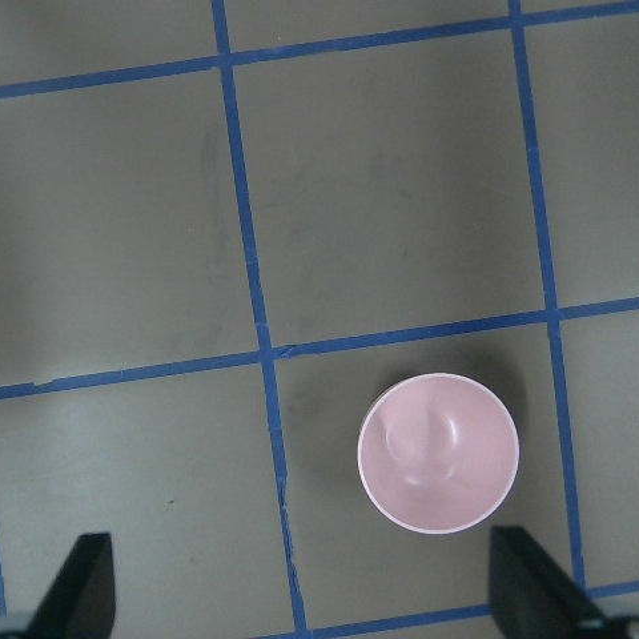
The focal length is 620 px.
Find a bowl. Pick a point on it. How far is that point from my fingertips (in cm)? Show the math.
Where the fingertips would meet: at (297, 544), depth ≈ 16.0 cm
Bowl: at (439, 438), depth ≈ 50.5 cm
Forward = object depth − fingertip depth = 50.5 − 16.0 = 34.5 cm
Right of the fingertips ≈ 14.2 cm
Down from the fingertips ≈ 3.8 cm
Distance = √(forward² + right² + down²) = √(34.5² + 14.2² + 3.8²) = 37.5 cm
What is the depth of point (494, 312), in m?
0.504
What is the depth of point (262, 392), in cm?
50.5
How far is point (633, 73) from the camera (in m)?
0.494
